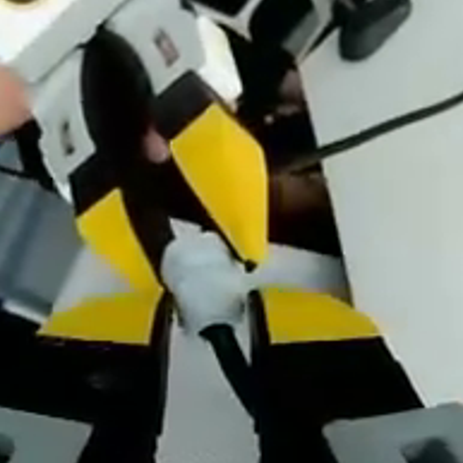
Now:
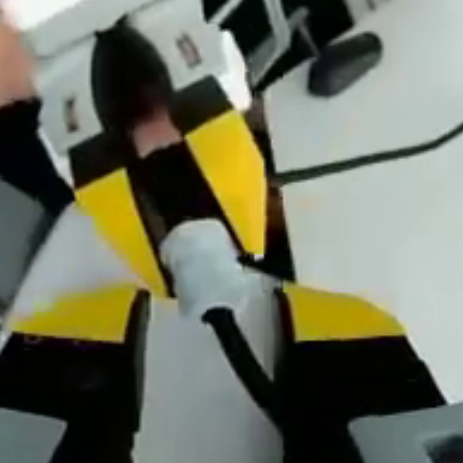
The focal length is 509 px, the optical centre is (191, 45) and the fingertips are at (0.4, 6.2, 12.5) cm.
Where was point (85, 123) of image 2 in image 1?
[79, 144]
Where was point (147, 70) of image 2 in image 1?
[130, 77]
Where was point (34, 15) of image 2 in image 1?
[10, 46]
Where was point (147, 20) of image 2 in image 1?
[124, 22]
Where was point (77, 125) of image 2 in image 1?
[74, 148]
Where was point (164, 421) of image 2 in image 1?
[190, 423]
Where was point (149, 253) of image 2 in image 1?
[150, 271]
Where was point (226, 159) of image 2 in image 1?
[213, 161]
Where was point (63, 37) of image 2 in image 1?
[47, 58]
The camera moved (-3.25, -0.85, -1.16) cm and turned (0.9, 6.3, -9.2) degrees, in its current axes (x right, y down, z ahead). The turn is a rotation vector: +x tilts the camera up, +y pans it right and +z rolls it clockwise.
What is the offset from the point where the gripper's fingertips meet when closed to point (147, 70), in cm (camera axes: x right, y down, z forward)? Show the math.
In image 1: (130, 77)
Lens distortion: small
Without the rotation = (130, 77) rotated by (-0.9, -6.3, 9.2) degrees = (67, 71)
Shift in x = 67 − 147 = -80 px
Pixels from centre = 67 − 191 = -124 px
Depth = (focal length × move right − pixels from centre × move ahead) ÷ shift = (509 × (-3.25) − (-124) × (-1.16)) ÷ (-80) = (-1654.25 − 143.84) ÷ (-80) = -1798.09 ÷ (-80) = 22.5 cm
Right of the camera = (x − centre x) × depth ÷ focal length = (147 − 191) × 22.5 ÷ 509 = -1.9 cm
Down from the camera = (y − centre y) × depth ÷ focal length = (70 − 45) × 22.5 ÷ 509 = 1.1 cm
From the fingertips = (right, down, depth) − fingertips = (-1.9, 1.1, 22.5) − (0.4, 6.2, 12.5) = (-2.3, -5.1, 10.0) cm
Between the fingers? no
